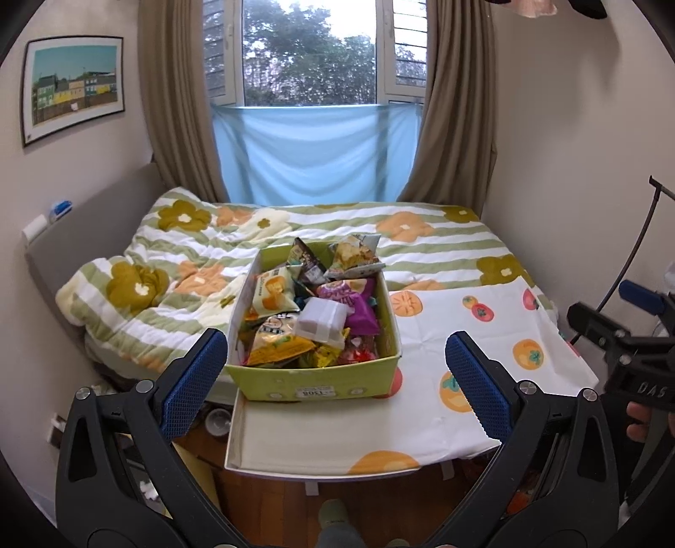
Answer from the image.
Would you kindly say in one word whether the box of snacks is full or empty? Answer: Full
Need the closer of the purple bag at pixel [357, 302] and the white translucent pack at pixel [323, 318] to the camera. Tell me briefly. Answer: Pretty sure it's the white translucent pack.
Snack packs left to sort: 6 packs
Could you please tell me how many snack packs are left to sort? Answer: 6 packs
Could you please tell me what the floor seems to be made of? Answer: The floor seems to be made of wood.
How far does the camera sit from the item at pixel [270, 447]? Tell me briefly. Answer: It's roughly 29.1 cm from the lens.
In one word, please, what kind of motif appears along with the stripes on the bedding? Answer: Flowers
